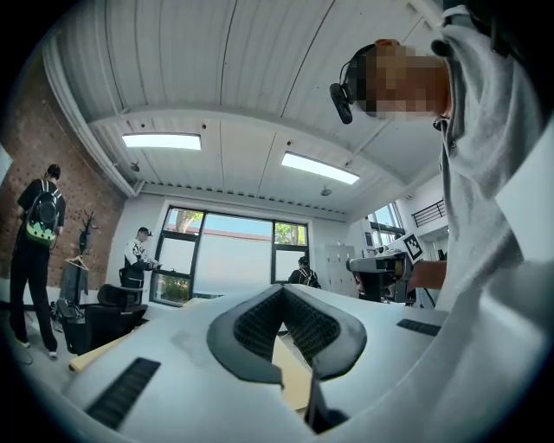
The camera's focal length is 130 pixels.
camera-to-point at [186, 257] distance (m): 2.34
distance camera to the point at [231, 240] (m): 2.82
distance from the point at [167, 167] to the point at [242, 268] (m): 2.52
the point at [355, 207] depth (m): 3.18
